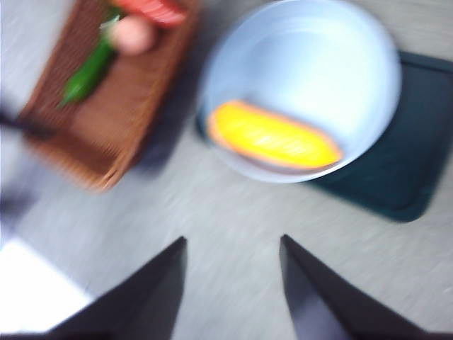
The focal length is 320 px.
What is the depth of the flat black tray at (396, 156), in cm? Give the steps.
Actual size ~ 15.7 cm
Edge pixels: (363, 205), (428, 57)
Size in pixels = sqrt((428 - 363)**2 + (205 - 57)**2) = 162 px
Distance from the camera = focal length * actual size / size in pixels = 320 * 15.7 / 162 = 31.0 cm
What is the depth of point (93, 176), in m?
0.374
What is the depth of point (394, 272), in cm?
29.7
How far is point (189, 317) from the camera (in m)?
0.363
